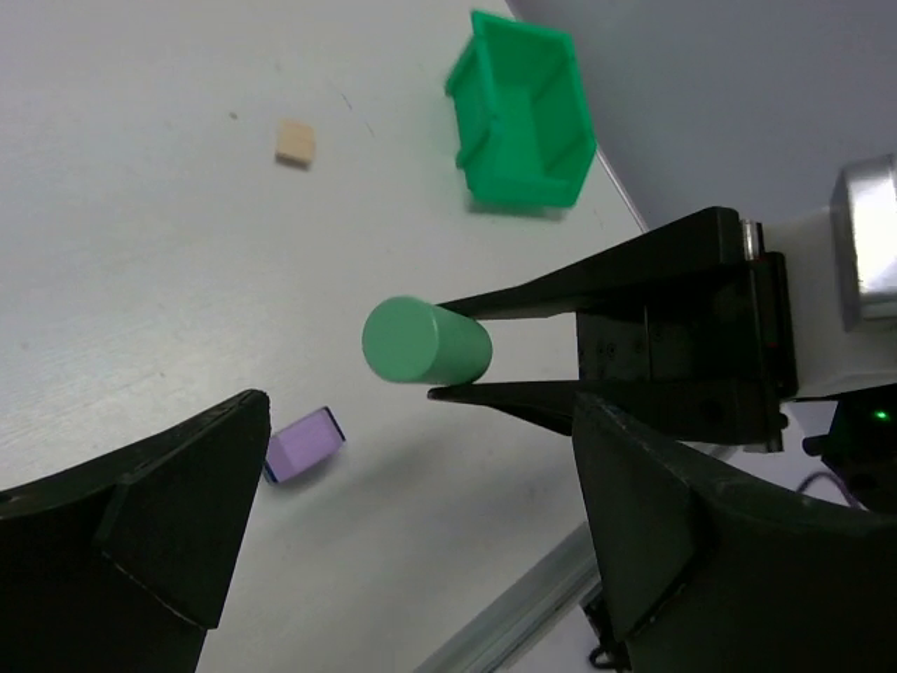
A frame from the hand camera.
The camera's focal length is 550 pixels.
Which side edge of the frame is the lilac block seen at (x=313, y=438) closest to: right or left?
left
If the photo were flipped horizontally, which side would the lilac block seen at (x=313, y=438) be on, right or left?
right
